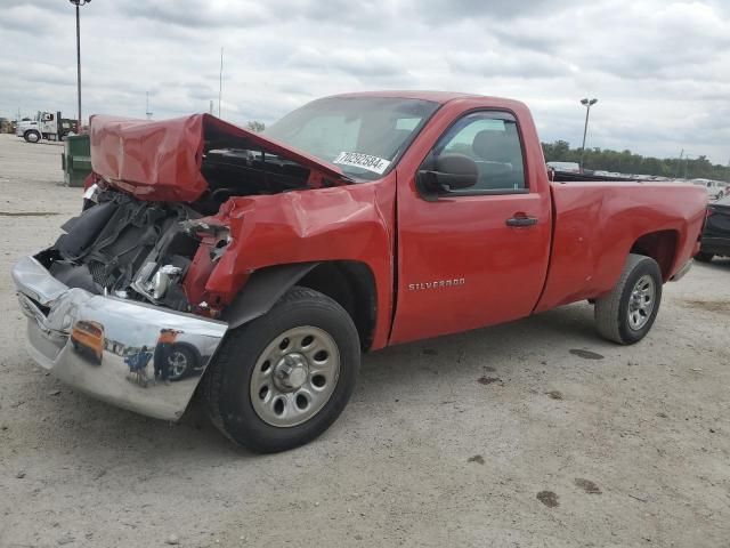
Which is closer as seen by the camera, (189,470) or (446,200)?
(189,470)

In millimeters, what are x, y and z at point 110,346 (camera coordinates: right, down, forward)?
(-1104, 314, 2727)

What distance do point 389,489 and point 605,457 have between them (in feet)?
4.20

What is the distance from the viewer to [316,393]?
10.8 feet

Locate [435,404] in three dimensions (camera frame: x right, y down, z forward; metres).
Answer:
(0.44, 0.82, 3.96)

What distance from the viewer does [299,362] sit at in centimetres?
317

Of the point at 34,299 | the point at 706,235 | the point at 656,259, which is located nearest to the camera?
the point at 34,299

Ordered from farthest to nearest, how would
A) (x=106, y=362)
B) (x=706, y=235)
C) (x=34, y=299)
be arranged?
(x=706, y=235) > (x=34, y=299) > (x=106, y=362)

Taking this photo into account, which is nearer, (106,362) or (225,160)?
(106,362)

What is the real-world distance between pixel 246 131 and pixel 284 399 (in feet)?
4.36

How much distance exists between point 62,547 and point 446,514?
156 centimetres

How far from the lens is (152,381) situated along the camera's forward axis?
2.73 meters

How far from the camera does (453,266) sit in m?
3.79

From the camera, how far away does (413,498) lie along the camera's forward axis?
2.89m

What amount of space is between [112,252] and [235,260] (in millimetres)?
1267

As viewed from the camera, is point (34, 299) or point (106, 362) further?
point (34, 299)

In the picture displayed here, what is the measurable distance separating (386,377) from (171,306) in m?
1.83

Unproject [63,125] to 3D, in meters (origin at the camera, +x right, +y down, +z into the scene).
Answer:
(-21.83, -10.77, 45.56)

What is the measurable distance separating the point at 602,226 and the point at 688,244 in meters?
1.55

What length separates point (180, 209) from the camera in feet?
11.5

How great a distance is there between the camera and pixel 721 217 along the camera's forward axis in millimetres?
10258

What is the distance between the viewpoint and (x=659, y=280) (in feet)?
18.6

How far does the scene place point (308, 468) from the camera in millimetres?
3098
